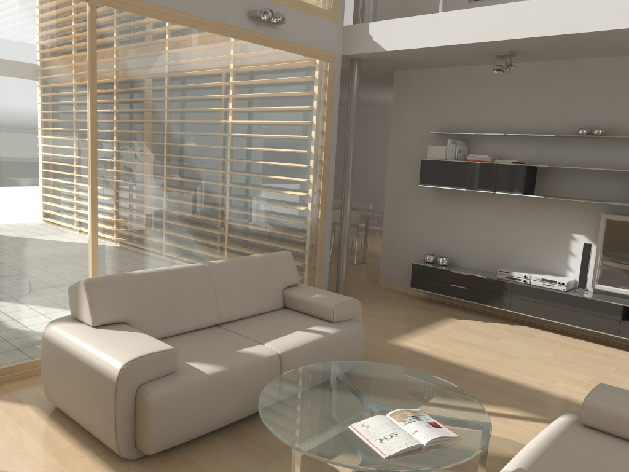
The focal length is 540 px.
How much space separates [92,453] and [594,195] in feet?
15.9

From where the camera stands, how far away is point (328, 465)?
9.64 feet

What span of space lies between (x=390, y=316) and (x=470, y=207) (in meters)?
1.57

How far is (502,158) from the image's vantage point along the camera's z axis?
5867mm

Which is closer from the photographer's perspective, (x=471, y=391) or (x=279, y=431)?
(x=279, y=431)

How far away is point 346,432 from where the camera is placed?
2564 millimetres

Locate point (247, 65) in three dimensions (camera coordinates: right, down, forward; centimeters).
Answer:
(-60, -153, 488)

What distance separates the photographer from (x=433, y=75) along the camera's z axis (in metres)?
6.33

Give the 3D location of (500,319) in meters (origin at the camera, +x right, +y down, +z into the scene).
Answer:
(2.00, 0.90, 5.84)

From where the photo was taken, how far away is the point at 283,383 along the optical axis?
306 centimetres

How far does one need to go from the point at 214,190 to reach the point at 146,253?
0.84 metres

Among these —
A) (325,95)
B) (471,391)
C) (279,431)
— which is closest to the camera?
(279,431)

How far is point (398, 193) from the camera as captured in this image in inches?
266

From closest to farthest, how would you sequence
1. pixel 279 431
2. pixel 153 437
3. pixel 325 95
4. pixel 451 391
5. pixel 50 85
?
pixel 279 431
pixel 153 437
pixel 451 391
pixel 50 85
pixel 325 95

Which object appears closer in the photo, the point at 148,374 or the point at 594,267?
the point at 148,374

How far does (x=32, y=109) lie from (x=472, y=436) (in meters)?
3.33

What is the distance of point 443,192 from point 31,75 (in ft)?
14.5

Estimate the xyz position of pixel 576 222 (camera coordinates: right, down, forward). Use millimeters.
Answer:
(2607, -131, 5420)

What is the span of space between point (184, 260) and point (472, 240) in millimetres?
3267

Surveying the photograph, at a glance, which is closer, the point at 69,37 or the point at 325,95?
the point at 69,37

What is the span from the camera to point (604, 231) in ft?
17.0

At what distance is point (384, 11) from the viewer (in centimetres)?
670

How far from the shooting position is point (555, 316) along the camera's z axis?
5.33 metres
